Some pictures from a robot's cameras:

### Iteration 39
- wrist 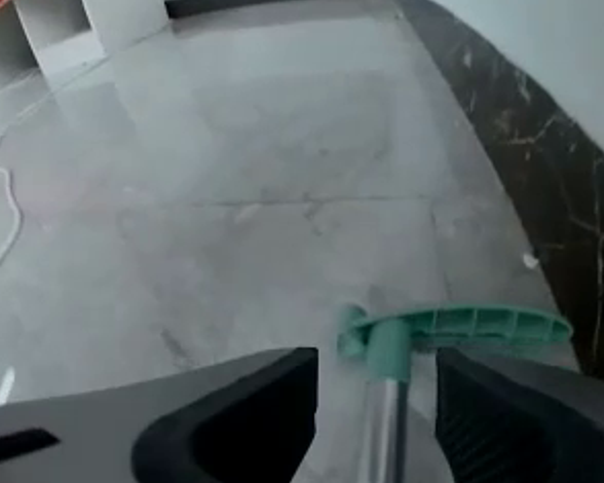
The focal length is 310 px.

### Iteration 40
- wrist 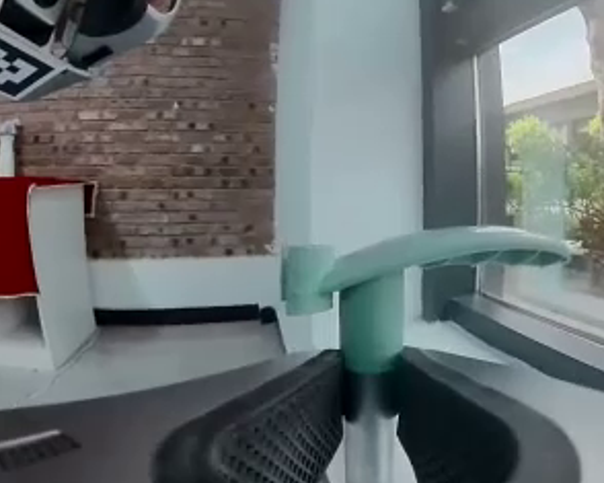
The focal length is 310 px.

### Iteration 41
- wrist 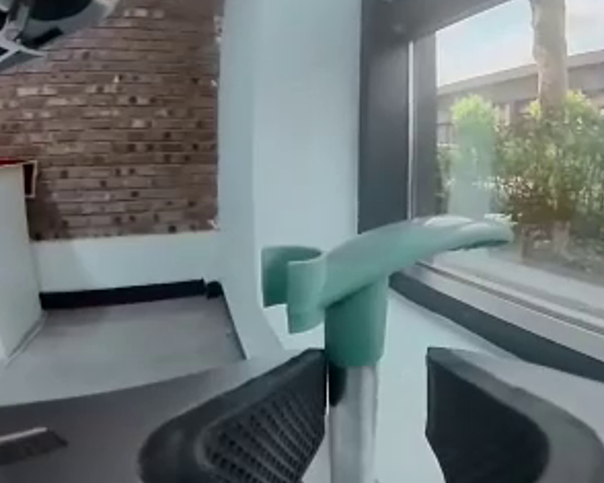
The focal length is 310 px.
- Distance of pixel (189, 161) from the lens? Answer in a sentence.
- The z-distance from the camera to pixel (189, 161) is 162.1 centimeters.
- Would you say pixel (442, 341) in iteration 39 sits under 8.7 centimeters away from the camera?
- No
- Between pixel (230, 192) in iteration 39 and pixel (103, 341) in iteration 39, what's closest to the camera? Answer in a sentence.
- When pixel (230, 192) in iteration 39 and pixel (103, 341) in iteration 39 are compared by distance to the camera, the closer is pixel (103, 341) in iteration 39.
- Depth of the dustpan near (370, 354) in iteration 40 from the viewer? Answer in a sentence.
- The distance between the lens and the dustpan near (370, 354) in iteration 40 is 10.3 centimeters.
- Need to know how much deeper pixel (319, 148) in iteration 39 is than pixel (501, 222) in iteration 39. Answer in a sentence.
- From the camera, pixel (319, 148) in iteration 39 is more distant than pixel (501, 222) in iteration 39 by 10.0 centimeters.
